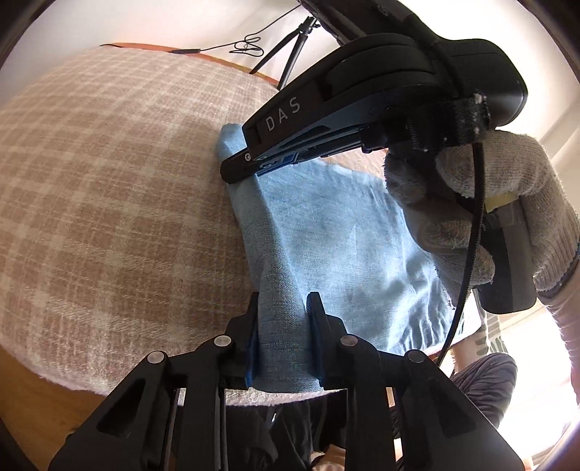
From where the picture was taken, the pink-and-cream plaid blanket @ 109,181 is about 12.8 centimeters away.
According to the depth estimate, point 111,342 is 8.7 centimeters from the camera.
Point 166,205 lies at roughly 14.8 centimeters from the camera.
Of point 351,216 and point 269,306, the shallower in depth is point 269,306.
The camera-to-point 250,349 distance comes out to 7.8 centimeters.
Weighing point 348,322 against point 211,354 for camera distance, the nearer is point 211,354.
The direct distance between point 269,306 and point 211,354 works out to 3.9 centimeters.
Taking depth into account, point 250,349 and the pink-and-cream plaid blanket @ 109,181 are 16.0 centimeters apart.
